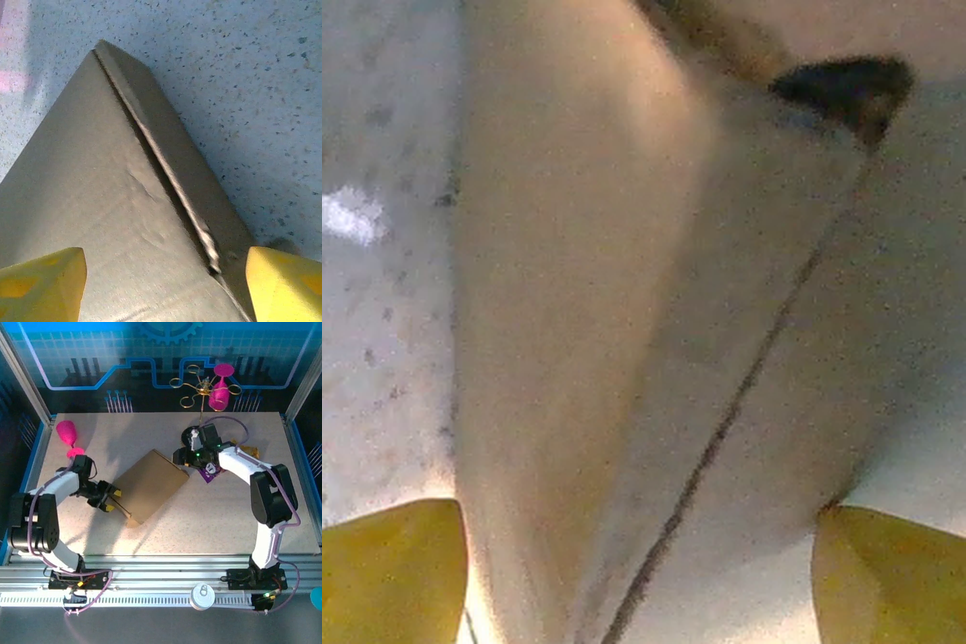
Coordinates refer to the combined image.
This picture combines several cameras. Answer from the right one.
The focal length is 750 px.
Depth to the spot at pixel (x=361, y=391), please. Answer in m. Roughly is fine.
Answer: 0.12 meters
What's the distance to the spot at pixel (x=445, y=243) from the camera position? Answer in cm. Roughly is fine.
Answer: 10 centimeters
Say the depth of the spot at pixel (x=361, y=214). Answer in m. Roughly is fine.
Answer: 0.09 meters
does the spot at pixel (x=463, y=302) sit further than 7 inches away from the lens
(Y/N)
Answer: N
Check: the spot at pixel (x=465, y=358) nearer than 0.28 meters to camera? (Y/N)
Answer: Y
